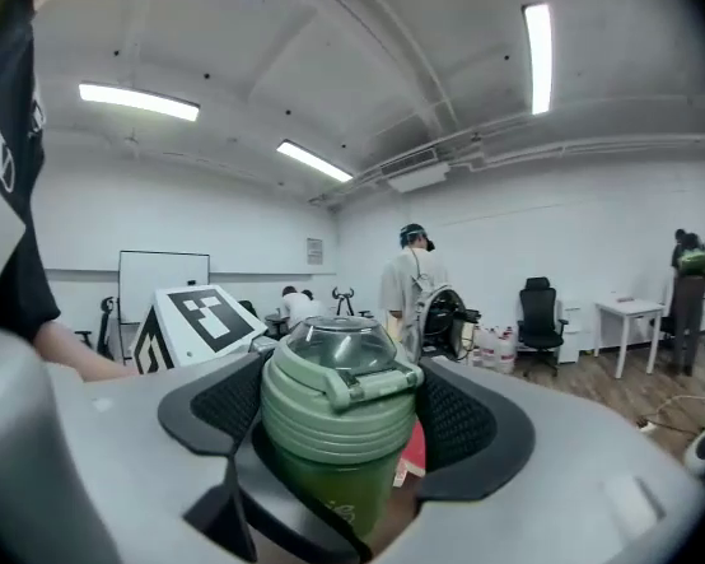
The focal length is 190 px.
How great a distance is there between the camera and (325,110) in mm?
1906

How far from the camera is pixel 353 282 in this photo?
14.073 feet

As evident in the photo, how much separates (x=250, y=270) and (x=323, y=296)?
1.751 m

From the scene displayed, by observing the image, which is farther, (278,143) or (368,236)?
(368,236)

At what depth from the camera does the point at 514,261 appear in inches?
93.88

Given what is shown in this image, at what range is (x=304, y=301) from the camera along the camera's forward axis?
7.686 feet

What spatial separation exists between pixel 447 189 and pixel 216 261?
396.4cm

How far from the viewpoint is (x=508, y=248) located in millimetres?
2430

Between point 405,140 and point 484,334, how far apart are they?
317.5cm

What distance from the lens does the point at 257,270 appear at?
10.074 feet

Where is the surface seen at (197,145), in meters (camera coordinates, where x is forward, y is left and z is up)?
(1.899, 2.258, 1.974)

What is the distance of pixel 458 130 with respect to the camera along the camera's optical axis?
7.290 feet

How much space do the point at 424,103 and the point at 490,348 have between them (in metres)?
3.236

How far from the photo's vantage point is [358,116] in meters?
2.074

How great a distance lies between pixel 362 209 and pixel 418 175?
1.622 meters

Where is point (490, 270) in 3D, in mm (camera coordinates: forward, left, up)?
(2619, -2119, 144)

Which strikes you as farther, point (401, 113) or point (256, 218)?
point (256, 218)

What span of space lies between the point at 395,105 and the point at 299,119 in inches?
50.66

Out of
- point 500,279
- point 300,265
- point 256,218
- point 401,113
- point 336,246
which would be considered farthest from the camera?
point 336,246

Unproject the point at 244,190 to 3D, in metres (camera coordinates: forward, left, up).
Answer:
(2.817, 1.864, 1.580)

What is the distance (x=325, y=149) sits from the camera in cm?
267.1

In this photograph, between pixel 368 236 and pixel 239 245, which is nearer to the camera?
pixel 239 245

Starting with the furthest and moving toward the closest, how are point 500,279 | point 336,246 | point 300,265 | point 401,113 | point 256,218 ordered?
point 336,246
point 300,265
point 256,218
point 500,279
point 401,113
